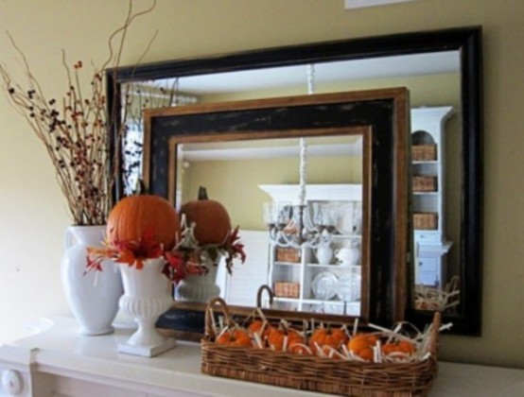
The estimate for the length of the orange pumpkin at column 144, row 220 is 0.19 m.
